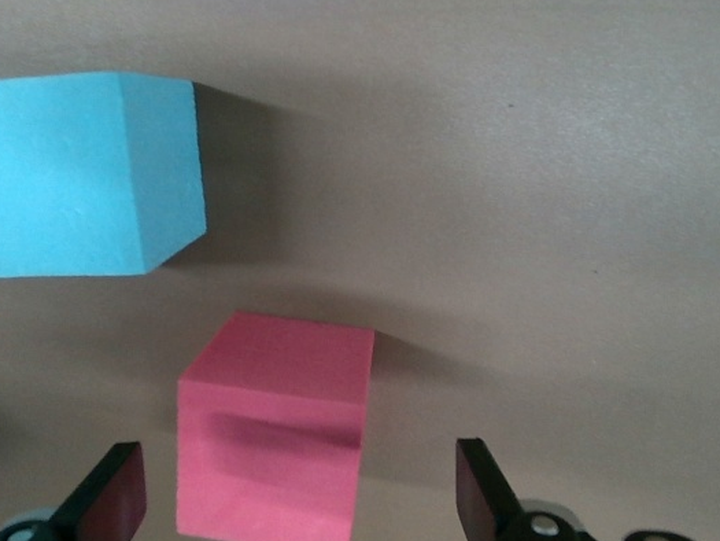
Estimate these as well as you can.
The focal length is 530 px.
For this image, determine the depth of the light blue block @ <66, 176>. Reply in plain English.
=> The depth at the light blue block @ <66, 176> is 14.9 centimeters.
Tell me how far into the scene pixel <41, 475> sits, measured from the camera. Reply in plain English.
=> From where the picture was taken, pixel <41, 475> is about 24.9 centimeters away.
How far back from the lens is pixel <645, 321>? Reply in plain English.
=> Pixel <645, 321> lies at roughly 21.0 centimeters from the camera.
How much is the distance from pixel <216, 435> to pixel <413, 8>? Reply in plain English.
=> The 3D distance between pixel <216, 435> and pixel <413, 8> comes to 15.9 centimeters.
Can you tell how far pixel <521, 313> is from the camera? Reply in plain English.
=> Pixel <521, 313> appears at a camera distance of 21.2 centimeters.
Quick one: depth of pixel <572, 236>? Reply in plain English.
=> From where the picture was taken, pixel <572, 236> is about 20.2 centimeters away.
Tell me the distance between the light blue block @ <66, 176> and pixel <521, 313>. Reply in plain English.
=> Taking depth into account, the light blue block @ <66, 176> and pixel <521, 313> are 16.8 centimeters apart.
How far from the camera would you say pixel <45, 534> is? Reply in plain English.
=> From where the picture was taken, pixel <45, 534> is about 10.3 centimeters away.
